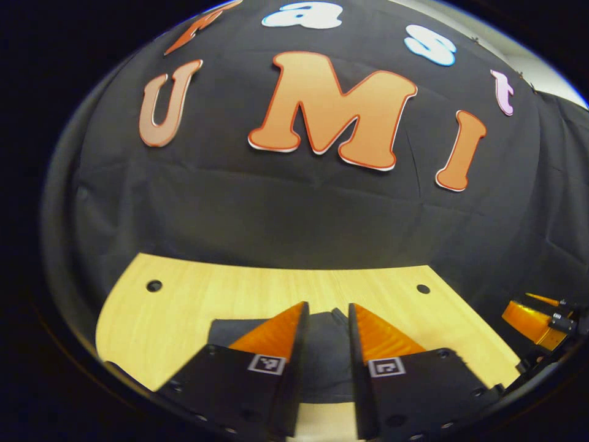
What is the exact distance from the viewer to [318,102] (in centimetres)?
36.8

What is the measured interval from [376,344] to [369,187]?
1.498 feet

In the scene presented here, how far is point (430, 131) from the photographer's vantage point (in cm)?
37.9

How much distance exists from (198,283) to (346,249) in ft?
1.552

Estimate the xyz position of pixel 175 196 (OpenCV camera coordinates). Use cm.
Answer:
(-34.9, -7.9, 48.9)

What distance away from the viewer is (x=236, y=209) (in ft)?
1.674

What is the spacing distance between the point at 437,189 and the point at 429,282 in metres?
0.431

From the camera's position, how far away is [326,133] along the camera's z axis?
40.5 centimetres

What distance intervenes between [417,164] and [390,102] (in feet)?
0.676

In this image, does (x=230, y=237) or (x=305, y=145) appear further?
(x=230, y=237)

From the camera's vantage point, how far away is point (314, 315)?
0.443m

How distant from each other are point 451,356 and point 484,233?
2.311 ft

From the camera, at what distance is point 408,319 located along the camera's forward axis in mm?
422

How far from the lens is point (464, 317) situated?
40.6cm

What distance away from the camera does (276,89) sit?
347 millimetres

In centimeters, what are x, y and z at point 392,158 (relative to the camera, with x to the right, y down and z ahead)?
(24.0, -18.5, 42.9)

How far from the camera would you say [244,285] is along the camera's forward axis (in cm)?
54.4

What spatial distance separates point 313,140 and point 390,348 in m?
0.445

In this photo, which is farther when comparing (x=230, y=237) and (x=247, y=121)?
(x=230, y=237)

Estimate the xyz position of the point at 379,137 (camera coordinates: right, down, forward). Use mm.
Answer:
(196, -235, 404)

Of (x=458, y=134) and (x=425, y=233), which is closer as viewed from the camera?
(x=458, y=134)
